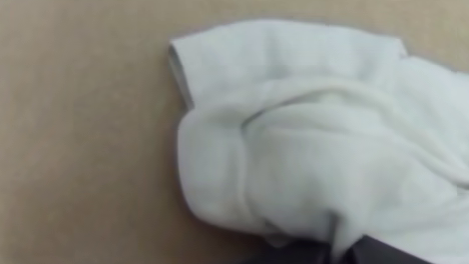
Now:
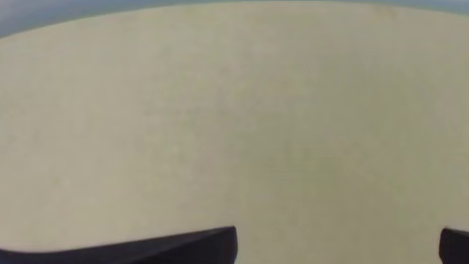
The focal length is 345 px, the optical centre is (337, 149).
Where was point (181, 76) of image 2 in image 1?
out of view
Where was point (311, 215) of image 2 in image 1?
out of view
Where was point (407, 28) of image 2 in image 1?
out of view
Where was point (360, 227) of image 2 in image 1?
out of view
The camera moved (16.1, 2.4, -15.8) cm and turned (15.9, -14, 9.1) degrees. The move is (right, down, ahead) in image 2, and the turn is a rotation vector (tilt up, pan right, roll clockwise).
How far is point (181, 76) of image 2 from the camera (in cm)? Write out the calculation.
Match in image 1: out of view, so can't triangulate
Depth by eye ≈ 31.7 cm
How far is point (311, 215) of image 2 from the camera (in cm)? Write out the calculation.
Match in image 1: out of view, so can't triangulate
Depth by eye ≈ 31.0 cm
